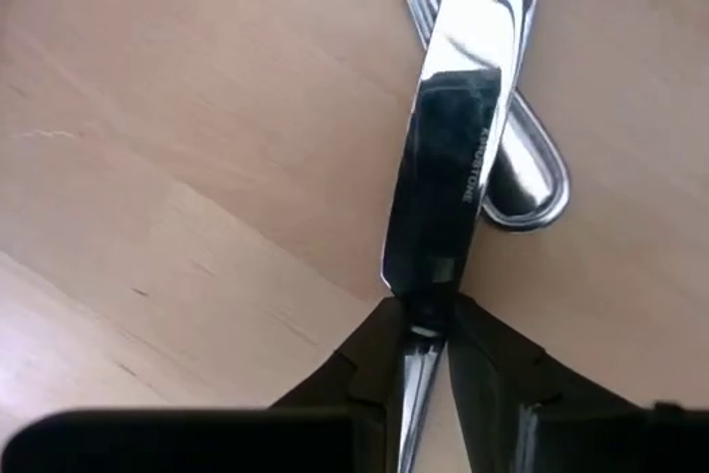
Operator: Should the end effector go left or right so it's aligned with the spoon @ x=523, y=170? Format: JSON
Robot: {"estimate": "right"}
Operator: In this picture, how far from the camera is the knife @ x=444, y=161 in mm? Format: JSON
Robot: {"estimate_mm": 96}
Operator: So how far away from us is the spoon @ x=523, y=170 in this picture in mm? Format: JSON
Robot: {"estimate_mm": 101}
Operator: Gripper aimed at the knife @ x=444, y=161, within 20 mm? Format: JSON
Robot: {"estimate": false}
